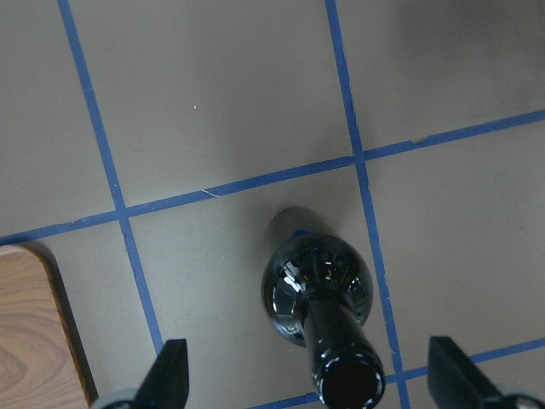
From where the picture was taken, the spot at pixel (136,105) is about 36.7 cm away.
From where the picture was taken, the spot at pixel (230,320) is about 40.1 cm away.
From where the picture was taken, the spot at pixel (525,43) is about 36.8 cm away.
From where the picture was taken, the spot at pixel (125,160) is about 37.4 cm away.
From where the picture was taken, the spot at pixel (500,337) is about 41.3 cm away.
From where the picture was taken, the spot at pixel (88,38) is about 35.7 cm away.
